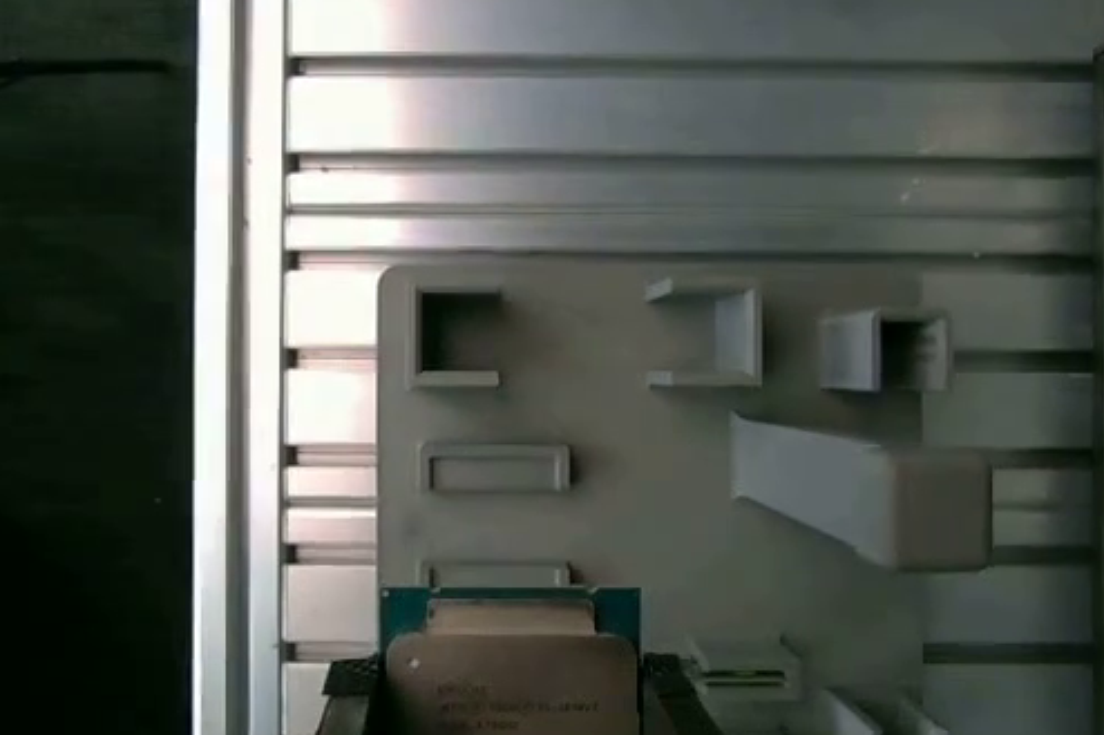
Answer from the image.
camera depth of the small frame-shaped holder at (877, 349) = 31.4 centimeters.
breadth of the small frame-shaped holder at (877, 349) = 4.6 centimeters.
